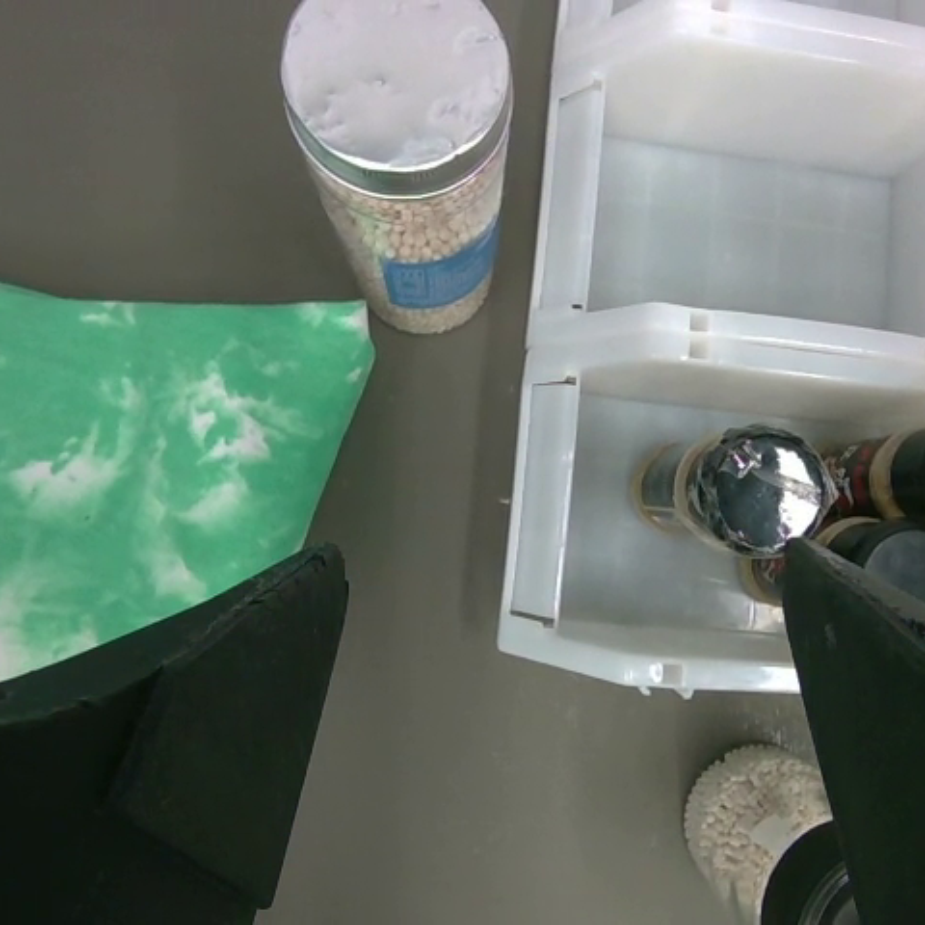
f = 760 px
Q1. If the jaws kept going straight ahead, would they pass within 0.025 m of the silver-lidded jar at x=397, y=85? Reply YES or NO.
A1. NO

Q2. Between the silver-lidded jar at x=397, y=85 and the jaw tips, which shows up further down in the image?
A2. In the image, the jaw tips appear further down.

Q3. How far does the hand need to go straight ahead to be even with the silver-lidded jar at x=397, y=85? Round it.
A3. I'd say 11 cm.

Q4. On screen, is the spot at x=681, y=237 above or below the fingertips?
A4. The spot at x=681, y=237 appears above the fingertips in the 2D image.

